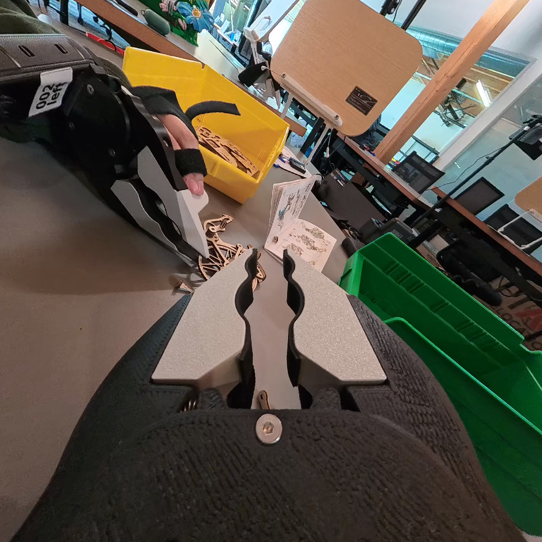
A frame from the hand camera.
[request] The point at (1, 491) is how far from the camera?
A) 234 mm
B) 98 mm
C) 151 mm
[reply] B) 98 mm
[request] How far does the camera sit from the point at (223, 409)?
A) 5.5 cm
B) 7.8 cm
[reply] A) 5.5 cm
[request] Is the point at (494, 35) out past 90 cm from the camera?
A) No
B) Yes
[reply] B) Yes
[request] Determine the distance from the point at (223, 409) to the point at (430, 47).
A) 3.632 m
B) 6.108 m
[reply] B) 6.108 m
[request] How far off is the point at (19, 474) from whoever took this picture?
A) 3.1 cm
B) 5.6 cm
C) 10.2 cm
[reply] C) 10.2 cm
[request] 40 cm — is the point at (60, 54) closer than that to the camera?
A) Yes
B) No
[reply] A) Yes
